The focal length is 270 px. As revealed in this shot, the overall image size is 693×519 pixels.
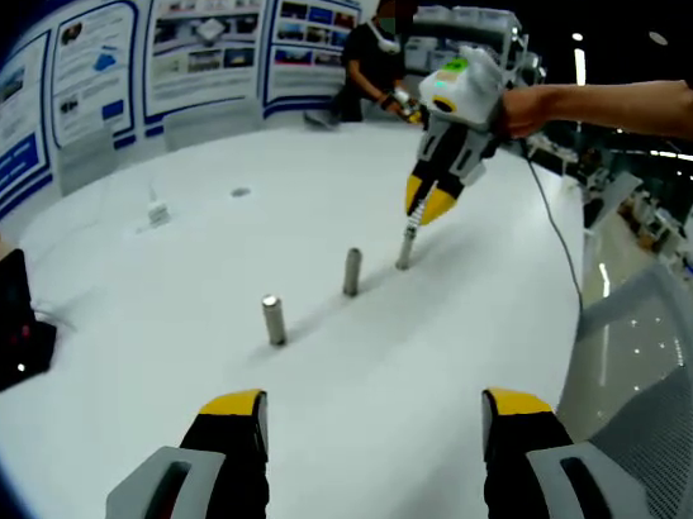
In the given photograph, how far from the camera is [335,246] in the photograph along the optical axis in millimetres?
367

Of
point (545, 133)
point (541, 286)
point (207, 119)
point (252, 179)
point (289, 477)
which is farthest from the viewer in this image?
point (545, 133)

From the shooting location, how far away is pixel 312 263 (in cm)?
33.2

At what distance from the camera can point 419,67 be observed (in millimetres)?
2127

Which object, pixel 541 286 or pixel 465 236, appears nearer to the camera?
pixel 541 286

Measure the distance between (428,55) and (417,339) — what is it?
2828mm

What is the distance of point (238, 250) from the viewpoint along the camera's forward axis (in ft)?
1.127

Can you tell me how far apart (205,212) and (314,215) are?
196mm

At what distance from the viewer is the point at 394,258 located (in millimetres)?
355

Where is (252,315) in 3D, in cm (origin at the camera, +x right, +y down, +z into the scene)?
(-9.6, 5.6, 25.9)

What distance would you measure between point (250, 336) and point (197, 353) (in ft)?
0.188

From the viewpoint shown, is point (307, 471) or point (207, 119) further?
point (207, 119)

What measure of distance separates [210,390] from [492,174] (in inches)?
38.44

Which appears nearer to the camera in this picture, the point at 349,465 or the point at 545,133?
the point at 349,465

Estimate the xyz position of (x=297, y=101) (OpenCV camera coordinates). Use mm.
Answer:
(-473, -1421, 2107)

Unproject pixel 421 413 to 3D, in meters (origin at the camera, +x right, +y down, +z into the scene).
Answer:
(0.059, 0.126, 0.188)

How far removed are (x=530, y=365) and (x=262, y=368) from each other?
26.9 centimetres

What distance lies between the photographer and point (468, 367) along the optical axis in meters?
0.224

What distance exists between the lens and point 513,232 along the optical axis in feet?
1.519

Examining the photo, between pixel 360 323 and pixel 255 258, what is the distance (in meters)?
0.161

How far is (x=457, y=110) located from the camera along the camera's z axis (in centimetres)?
21.3

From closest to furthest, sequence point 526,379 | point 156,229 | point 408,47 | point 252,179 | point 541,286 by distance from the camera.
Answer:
1. point 526,379
2. point 541,286
3. point 156,229
4. point 252,179
5. point 408,47

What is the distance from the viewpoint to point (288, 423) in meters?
0.176
